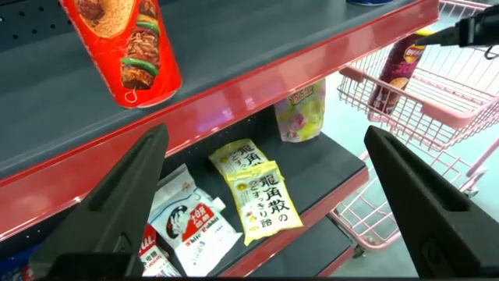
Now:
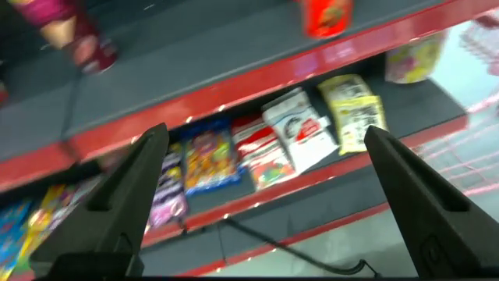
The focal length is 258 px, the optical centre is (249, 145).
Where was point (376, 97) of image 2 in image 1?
[274, 163]
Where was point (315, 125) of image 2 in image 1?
[207, 211]
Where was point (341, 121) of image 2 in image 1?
[240, 199]
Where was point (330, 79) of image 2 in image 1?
[220, 148]
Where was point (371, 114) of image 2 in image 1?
[272, 183]
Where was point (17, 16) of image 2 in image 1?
out of view
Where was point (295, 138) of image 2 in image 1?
[183, 235]
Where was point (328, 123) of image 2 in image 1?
[223, 206]
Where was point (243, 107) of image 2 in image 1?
hidden
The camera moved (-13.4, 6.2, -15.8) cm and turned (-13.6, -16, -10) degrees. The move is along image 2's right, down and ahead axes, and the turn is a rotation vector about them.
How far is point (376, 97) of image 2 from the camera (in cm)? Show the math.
In image 1: (274, 163)
Lens distortion: small
Corrected for the turn = (274, 163) rotated by (13.6, 16, 10) degrees = (353, 111)
Disparity in x = 353 - 376 = -23 px
Pixels from centre = 353 - 249 = 104 px
Depth = (focal length × move right - pixels from centre × move ahead) / disparity = (258 × (-13.4) - 104 × (-15.8)) / (-23) = (-3457.2 - (-1643.2)) / (-23) = -1814 / (-23) = 78.9 cm
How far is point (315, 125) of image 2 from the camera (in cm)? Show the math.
In image 1: (207, 211)
Lens distortion: small
Corrected for the turn = (207, 211) rotated by (13.6, 16, 10) degrees = (275, 146)
Disparity in x = 275 - 315 = -40 px
Pixels from centre = 275 - 249 = 26 px
Depth = (focal length × move right - pixels from centre × move ahead) / disparity = (258 × (-13.4) - 26 × (-15.8)) / (-40) = (-3457.2 - (-410.8)) / (-40) = -3046.4 / (-40) = 76.2 cm
